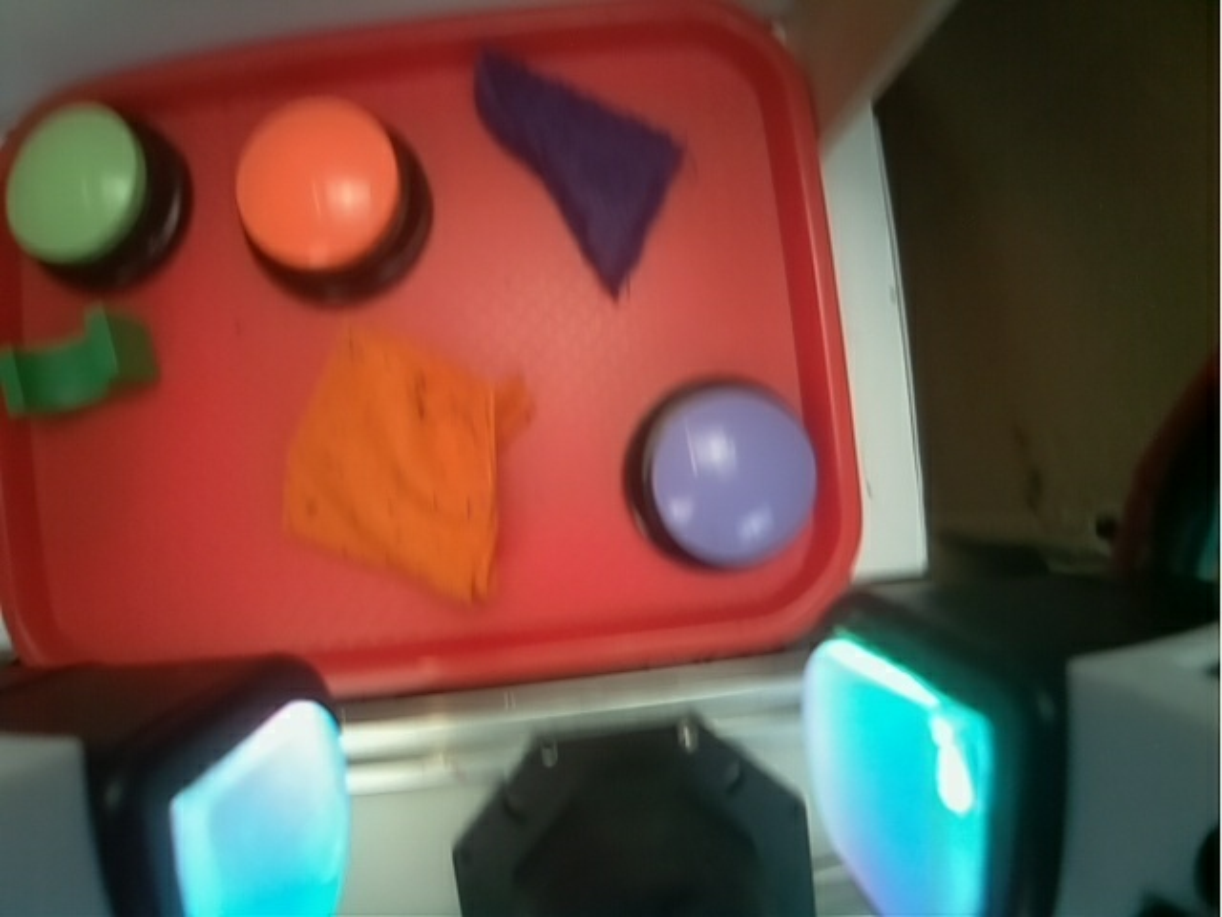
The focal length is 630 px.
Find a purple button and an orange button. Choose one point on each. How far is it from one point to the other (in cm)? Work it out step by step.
Purple button: pixel (726, 474), depth ≈ 26.2 cm
Orange button: pixel (317, 184), depth ≈ 24.9 cm
Offset across the image ≈ 20.5 cm
Depth offset = 26.2 − 24.9 = 1.3 cm
Distance = √(offset across the image² + depth offset²) = √(20.5² + 1.3²) = 20.5 cm
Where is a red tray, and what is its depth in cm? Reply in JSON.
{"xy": [571, 631], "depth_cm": 28.4}
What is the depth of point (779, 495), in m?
0.26
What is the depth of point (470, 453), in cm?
26.4
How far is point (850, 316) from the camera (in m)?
0.29
